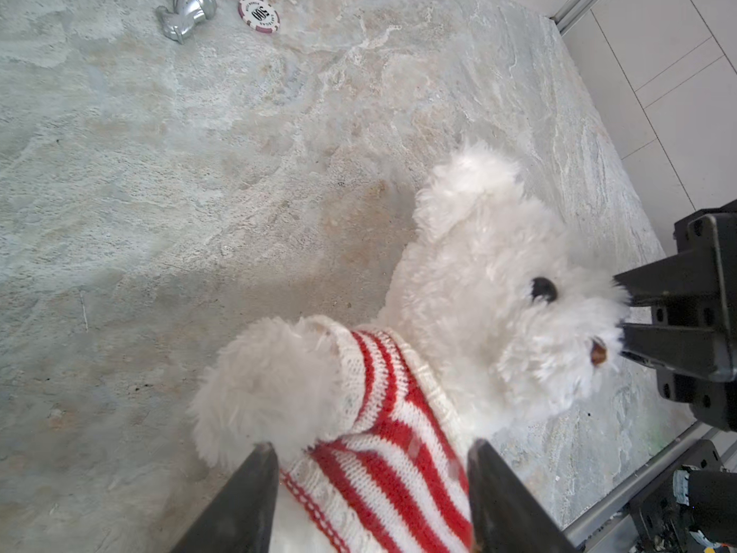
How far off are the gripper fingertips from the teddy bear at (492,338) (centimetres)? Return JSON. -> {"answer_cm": 7.8}
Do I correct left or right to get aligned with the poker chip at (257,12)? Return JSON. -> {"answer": "left"}
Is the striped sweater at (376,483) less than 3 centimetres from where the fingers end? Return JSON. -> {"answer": false}
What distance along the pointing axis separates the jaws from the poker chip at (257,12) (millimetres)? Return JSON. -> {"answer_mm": 355}
